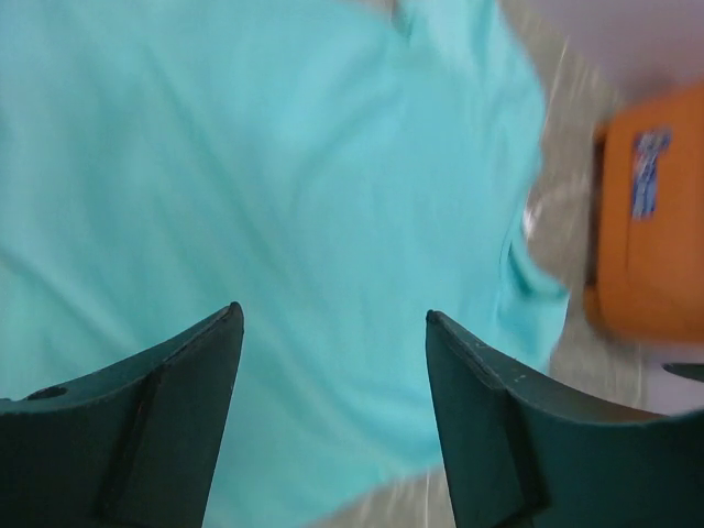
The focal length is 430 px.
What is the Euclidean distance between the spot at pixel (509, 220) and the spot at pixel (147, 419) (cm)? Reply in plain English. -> Looks like 49.6 cm.
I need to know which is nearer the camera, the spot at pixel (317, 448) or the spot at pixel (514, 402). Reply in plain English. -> The spot at pixel (514, 402) is in front.
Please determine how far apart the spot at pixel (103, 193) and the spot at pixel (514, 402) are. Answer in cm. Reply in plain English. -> I'd say 27.5 cm.
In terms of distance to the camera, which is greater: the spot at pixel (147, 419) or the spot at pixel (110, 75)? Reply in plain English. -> That would be the spot at pixel (110, 75).
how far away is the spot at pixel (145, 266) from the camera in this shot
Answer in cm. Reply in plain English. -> Maybe 27.9 cm.
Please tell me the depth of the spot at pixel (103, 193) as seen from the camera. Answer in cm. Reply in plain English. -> About 26.7 cm.
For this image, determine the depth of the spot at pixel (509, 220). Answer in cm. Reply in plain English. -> It's roughly 51.3 cm from the lens.
